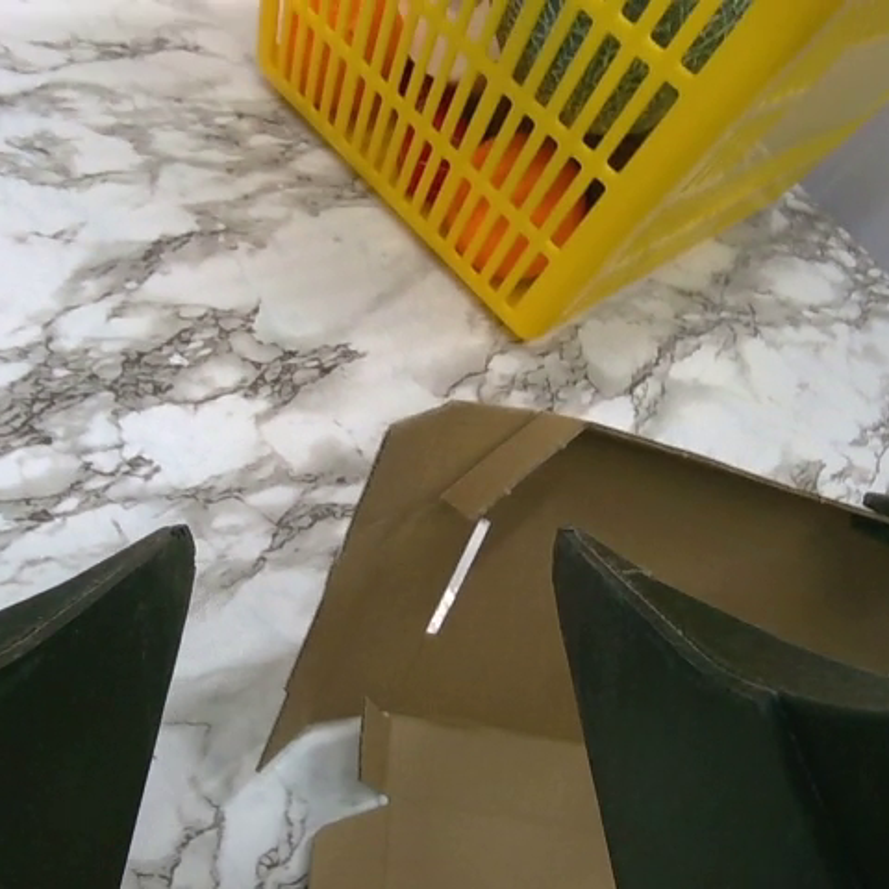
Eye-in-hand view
| the box located at (473, 749) along-axis offset from the jaw tips (cm) | 0.8 |
| the yellow basket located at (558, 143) horizontal offset from tool tip (cm) | right: 7.6 |
| the yellow basket depth from viewpoint (cm) | 32.0 |
| the box located at (473, 749) L/R of the fingertips | right |
